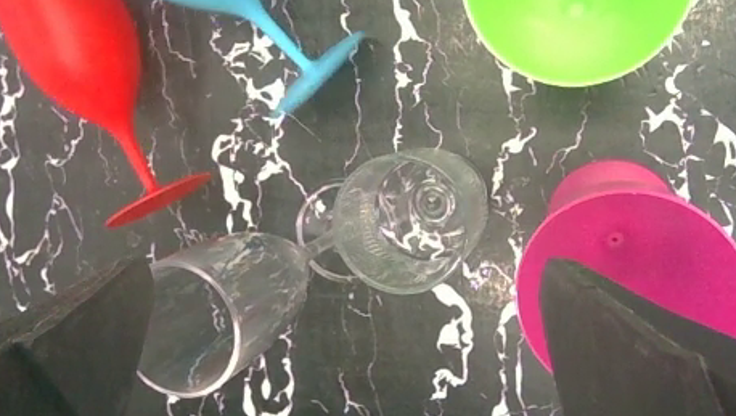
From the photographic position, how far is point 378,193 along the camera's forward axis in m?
0.35

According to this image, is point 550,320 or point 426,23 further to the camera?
point 426,23

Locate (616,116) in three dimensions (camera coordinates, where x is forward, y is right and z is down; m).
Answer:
(0.406, 0.144, -0.053)

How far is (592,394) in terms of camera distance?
0.12 m

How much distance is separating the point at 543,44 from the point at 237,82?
26.3 cm

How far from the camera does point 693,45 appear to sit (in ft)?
1.27

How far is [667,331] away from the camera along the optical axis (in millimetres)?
99

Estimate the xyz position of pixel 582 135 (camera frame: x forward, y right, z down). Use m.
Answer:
(0.413, 0.127, -0.043)

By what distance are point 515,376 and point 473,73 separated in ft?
0.63

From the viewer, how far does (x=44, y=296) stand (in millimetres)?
544

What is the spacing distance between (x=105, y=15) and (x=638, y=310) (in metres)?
0.39

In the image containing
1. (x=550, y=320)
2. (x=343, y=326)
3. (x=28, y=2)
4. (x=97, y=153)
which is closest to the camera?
(x=550, y=320)

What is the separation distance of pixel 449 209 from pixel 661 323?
0.25 metres

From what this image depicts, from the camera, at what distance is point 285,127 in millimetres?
465

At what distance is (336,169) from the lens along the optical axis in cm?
45.9

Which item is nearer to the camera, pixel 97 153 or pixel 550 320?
pixel 550 320

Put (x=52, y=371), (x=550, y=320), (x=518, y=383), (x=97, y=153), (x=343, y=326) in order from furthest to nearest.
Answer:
(x=97, y=153)
(x=343, y=326)
(x=518, y=383)
(x=550, y=320)
(x=52, y=371)

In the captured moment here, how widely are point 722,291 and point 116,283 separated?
8.41 inches

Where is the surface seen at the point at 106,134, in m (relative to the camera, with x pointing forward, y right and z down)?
(0.506, -0.192, -0.055)

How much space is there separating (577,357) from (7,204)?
52.7 centimetres

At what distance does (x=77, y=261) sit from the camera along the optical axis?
20.86 inches

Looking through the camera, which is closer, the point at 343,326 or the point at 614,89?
the point at 614,89

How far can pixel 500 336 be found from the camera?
1.459 ft
